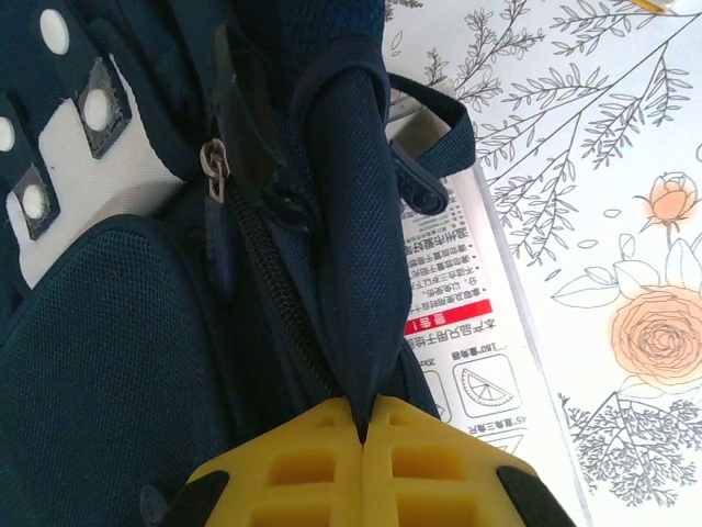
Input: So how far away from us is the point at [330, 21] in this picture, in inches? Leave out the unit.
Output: 3.9
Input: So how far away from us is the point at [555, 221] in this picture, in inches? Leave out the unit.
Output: 7.2
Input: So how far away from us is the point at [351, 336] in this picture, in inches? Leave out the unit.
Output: 3.5
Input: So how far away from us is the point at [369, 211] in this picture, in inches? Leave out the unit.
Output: 3.7
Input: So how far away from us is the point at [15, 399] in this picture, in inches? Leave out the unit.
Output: 6.8
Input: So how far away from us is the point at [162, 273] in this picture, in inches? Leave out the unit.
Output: 5.5
